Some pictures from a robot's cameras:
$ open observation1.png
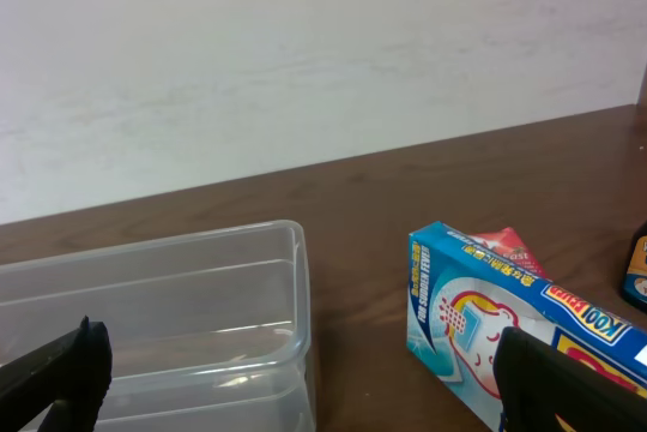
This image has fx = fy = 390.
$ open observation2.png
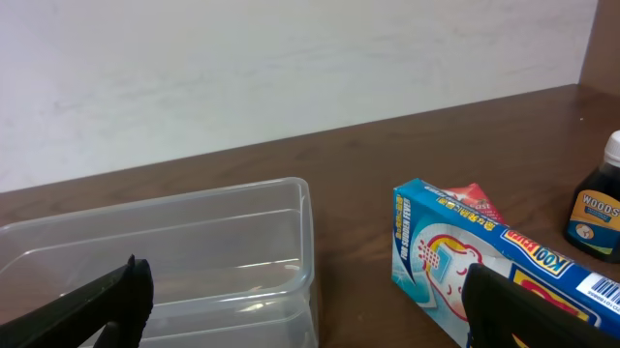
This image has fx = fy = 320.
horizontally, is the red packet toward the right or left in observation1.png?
Right
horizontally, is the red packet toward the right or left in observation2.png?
Right
